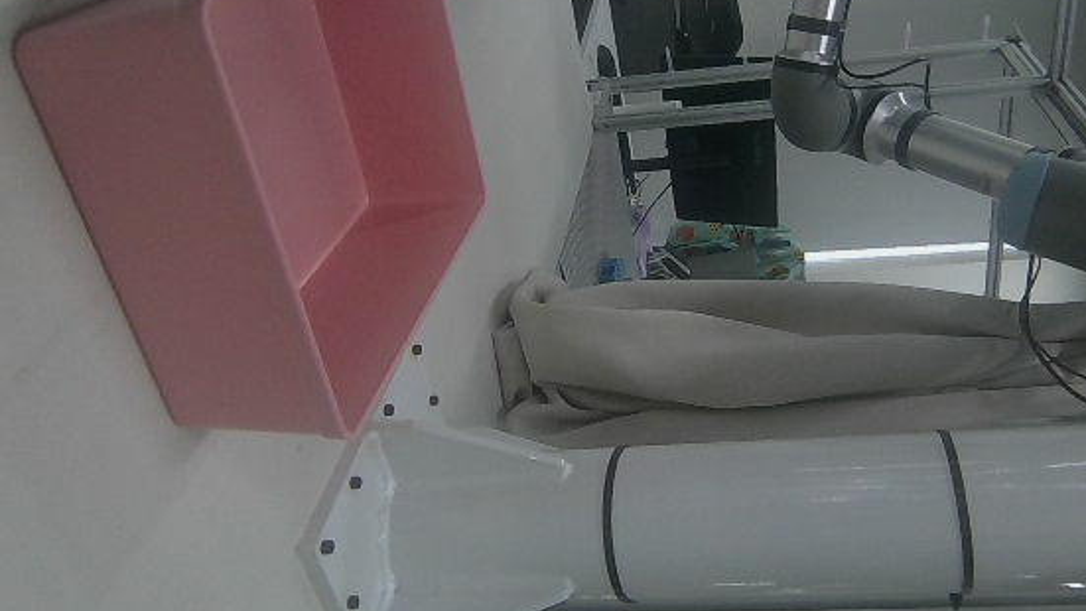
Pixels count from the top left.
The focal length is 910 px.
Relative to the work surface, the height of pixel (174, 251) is 44 mm.
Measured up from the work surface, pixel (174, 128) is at 70 mm.
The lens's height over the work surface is 326 mm.
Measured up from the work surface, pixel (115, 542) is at 0 mm.
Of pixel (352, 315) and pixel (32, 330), pixel (352, 315) is higher.
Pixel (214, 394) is 33 mm above the work surface.
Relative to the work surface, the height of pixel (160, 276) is 31 mm.
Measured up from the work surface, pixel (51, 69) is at 19 mm.
